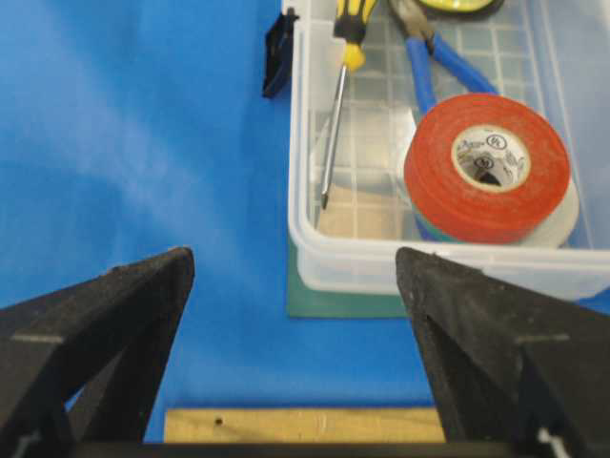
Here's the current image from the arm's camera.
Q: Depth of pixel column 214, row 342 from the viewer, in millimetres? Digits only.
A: 326
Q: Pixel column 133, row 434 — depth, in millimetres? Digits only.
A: 118
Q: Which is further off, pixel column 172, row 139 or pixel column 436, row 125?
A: pixel column 172, row 139
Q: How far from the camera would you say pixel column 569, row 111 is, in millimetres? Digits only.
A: 386
